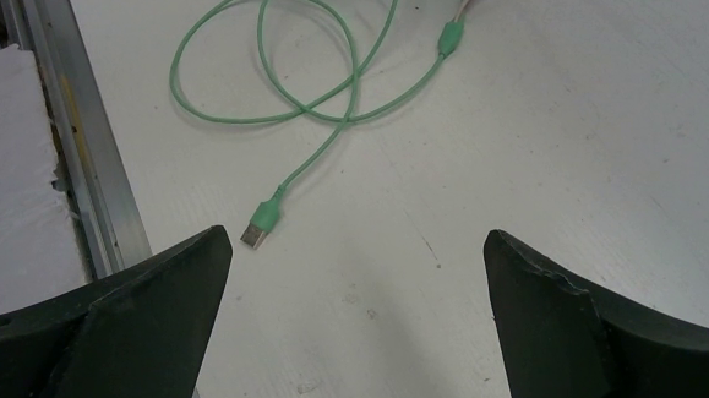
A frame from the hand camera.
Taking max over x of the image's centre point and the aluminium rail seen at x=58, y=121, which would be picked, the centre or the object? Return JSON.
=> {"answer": "the centre"}
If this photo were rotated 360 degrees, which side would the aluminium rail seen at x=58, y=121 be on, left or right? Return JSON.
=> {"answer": "left"}
